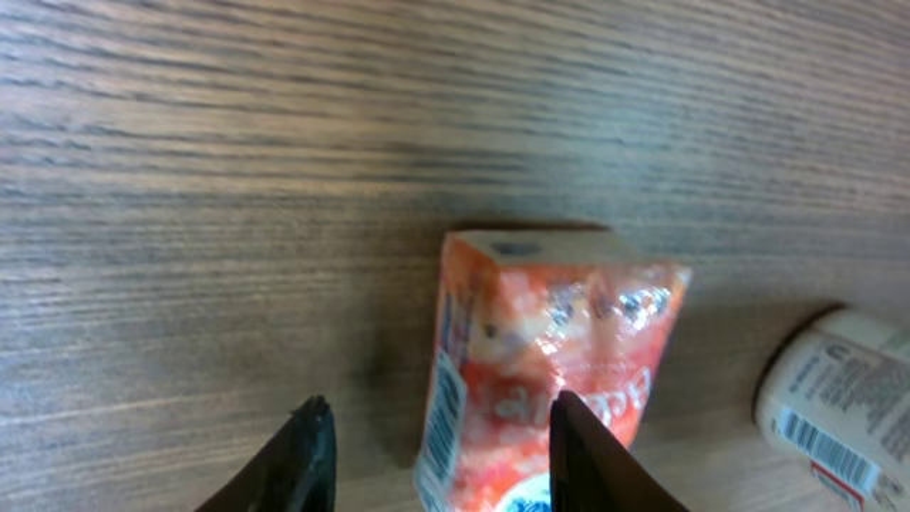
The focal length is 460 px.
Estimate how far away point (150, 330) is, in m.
0.092
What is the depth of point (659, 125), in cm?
12.0
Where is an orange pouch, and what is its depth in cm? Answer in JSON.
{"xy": [558, 312], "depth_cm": 9.2}
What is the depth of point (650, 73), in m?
0.113
